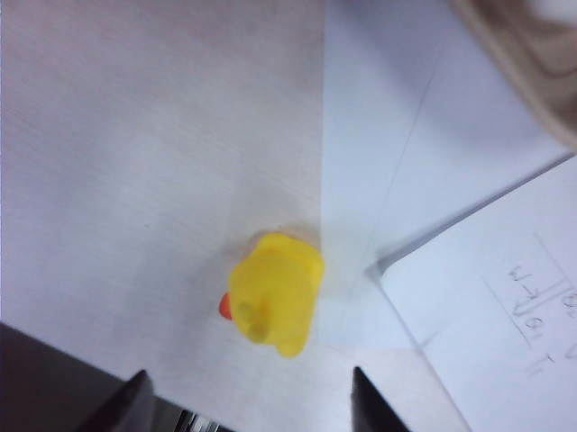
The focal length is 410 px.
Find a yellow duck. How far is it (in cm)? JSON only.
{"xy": [269, 299], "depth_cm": 15.4}
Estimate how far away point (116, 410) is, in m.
0.079
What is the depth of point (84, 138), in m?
0.197
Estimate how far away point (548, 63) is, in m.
0.169
